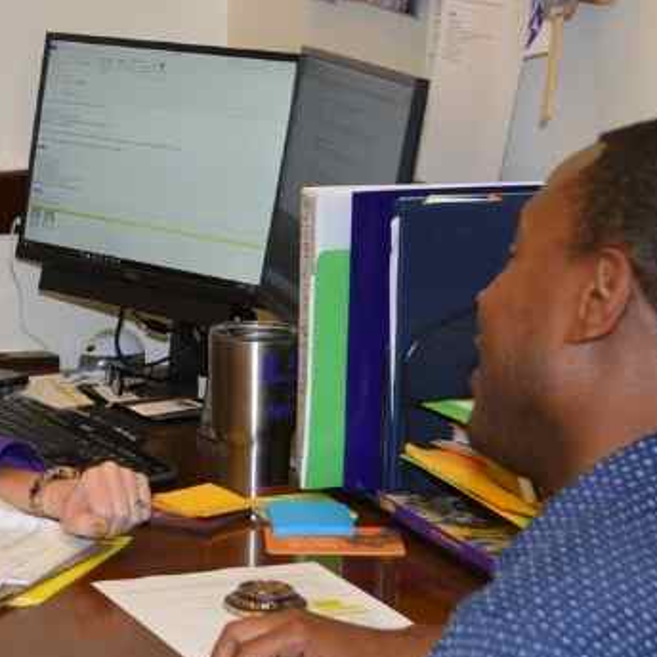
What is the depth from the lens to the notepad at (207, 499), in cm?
223.2
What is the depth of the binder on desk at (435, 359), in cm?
225.2
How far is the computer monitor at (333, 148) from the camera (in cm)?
257.8
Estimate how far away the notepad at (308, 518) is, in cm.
216.6
